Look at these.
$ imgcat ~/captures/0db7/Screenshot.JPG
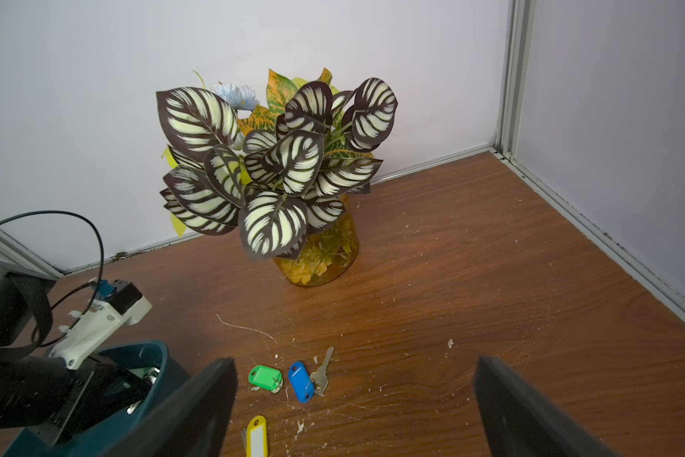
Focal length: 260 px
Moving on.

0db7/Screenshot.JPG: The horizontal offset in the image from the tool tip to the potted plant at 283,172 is 0.06 m to the left.
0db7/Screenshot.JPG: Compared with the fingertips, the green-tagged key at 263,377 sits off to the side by 0.11 m to the left.
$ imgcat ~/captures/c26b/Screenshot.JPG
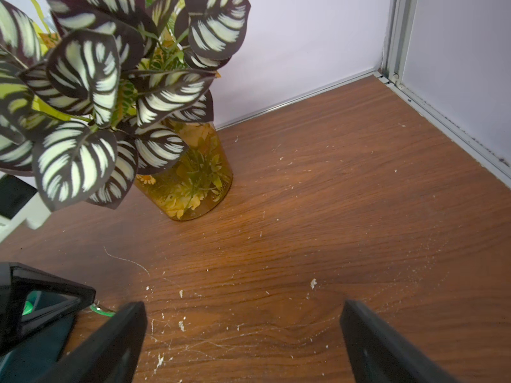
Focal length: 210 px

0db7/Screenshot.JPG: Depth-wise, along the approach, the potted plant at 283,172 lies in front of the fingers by 0.16 m.
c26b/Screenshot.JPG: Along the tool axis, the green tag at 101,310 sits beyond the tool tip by 0.14 m.
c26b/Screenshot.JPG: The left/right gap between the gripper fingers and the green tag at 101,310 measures 0.20 m to the left.
